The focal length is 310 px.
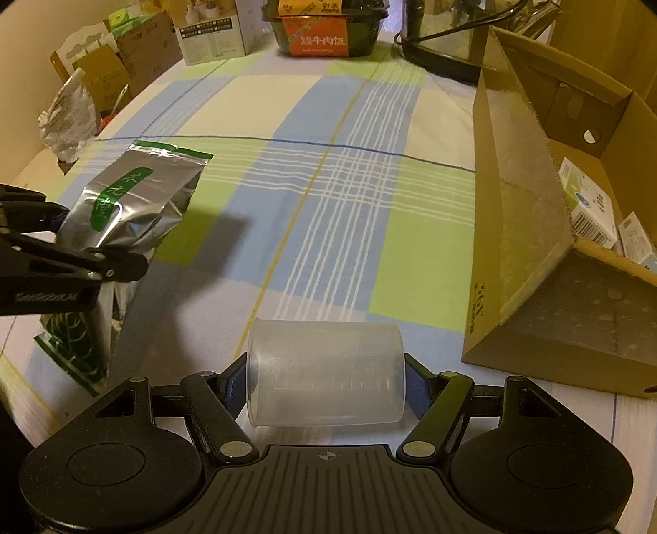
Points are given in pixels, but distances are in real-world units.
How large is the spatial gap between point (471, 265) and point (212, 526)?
234 millimetres

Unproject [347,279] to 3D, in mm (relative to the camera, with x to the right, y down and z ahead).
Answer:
(13, 9, 224)

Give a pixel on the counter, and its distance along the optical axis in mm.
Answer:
[328, 171], 287 mm

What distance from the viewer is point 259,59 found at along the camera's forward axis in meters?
0.464

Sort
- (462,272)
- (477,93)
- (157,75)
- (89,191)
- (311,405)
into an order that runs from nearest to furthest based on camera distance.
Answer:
(311,405), (89,191), (462,272), (477,93), (157,75)

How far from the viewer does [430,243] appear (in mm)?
237

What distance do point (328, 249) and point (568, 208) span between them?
17.5 cm

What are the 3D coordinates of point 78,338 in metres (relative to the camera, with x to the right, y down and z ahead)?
(-0.154, 0.041, 0.143)

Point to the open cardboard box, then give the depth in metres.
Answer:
(532, 229), 0.113 metres

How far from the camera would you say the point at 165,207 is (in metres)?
0.172

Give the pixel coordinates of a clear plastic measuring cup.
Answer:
[326,371]

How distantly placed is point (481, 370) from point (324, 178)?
0.208 meters

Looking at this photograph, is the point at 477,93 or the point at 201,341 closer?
the point at 201,341

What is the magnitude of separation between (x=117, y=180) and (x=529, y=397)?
0.806ft

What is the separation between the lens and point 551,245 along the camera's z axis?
3.63 inches

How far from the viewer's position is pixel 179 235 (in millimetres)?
256

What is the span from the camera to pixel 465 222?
24.8 cm

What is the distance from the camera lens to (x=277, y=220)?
10.11 inches

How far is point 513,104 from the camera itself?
0.503 feet

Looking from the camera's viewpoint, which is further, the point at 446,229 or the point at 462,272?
the point at 446,229
